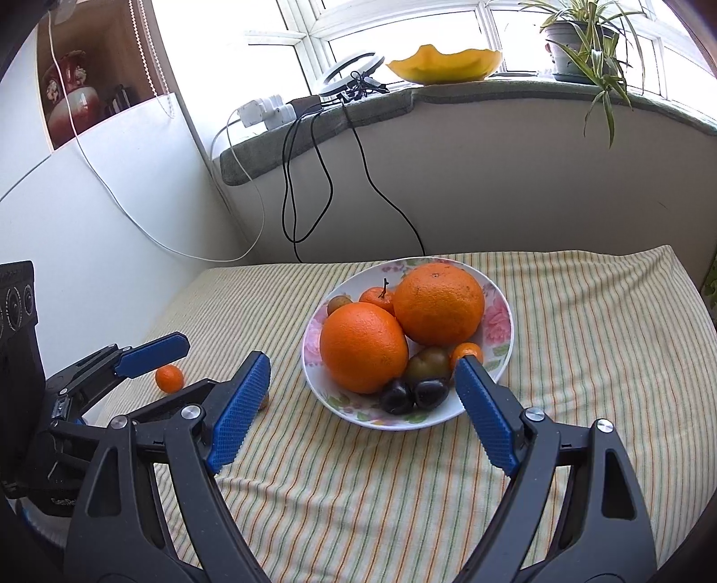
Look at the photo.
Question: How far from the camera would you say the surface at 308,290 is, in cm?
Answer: I'd say 35.0 cm.

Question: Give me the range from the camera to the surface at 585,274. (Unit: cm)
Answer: I'd say 22.2 cm.

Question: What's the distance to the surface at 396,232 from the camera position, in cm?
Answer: 49.0 cm, roughly.

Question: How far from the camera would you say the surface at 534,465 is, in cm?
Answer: The surface at 534,465 sits about 4.8 cm away.

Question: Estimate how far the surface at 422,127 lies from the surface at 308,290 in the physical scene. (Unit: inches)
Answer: Best guess: 11.2 in.

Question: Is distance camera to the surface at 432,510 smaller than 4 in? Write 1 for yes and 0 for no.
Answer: 0

